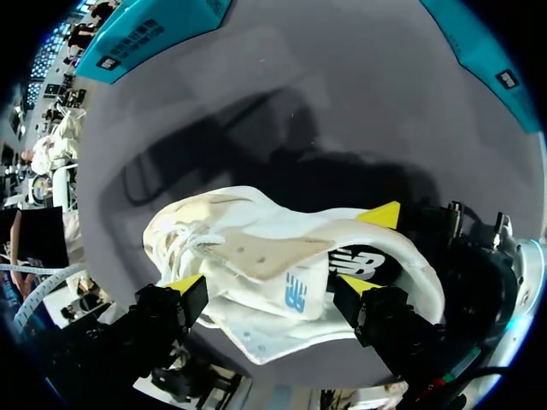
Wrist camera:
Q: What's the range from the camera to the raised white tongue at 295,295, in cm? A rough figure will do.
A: Looks like 10 cm.
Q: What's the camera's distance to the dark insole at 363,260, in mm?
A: About 136 mm.
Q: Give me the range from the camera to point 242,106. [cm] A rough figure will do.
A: Close to 18 cm.
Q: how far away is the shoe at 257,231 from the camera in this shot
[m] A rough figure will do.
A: It's roughly 0.11 m from the lens.
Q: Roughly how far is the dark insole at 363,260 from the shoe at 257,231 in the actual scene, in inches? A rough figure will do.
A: Around 4 in, point to point.
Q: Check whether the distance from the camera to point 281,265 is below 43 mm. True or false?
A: false
